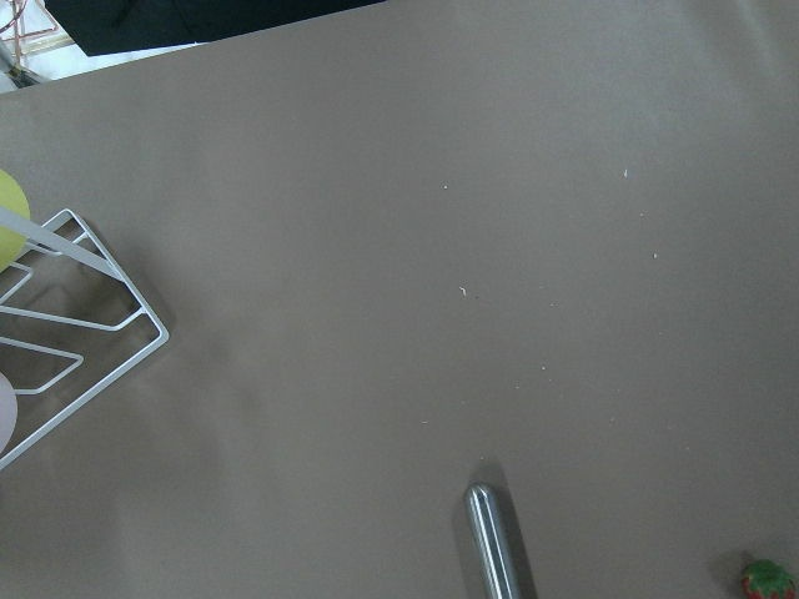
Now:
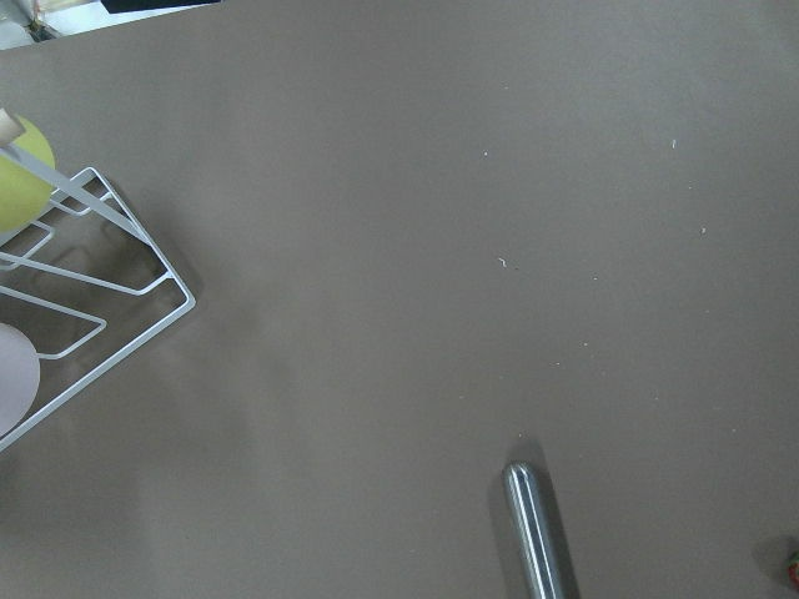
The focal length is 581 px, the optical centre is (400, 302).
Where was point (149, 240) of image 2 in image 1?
[124, 277]
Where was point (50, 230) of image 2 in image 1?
[29, 270]
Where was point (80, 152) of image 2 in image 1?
[57, 194]
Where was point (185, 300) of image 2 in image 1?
[158, 334]
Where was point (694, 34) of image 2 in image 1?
[644, 67]
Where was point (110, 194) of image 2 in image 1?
[86, 234]
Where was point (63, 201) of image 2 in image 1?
[38, 244]
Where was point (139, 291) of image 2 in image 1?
[114, 327]
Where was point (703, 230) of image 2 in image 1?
[655, 255]
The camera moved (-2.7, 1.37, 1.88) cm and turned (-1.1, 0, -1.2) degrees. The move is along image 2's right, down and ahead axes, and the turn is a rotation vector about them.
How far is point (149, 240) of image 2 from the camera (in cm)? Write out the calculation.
Match in image 1: (124, 277)
Lens distortion: small
With the camera's turn undone = (124, 277) rotated by (1.1, 0, 1.2) degrees = (124, 260)
Shift in x = 124 - 149 = -25 px
Pixels from centre = 124 - 400 = -276 px
Depth = (focal length · move right - pixels from centre · move ahead) / shift = (581 · (-2.7) - (-276) · 1.88) / (-25) = (-1568.7 - (-518.88)) / (-25) = -1049.82 / (-25) = 42.0 cm
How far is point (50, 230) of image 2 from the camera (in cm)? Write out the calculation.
Match in image 1: (29, 270)
Lens distortion: small
With the camera's turn undone = (29, 270) rotated by (1.1, 0, 1.2) degrees = (29, 251)
Shift in x = 29 - 50 = -21 px
Pixels from centre = 29 - 400 = -371 px
Depth = (focal length · move right - pixels from centre · move ahead) / shift = (581 · (-2.7) - (-371) · 1.88) / (-21) = (-1568.7 - (-697.48)) / (-21) = -871.22 / (-21) = 41.5 cm
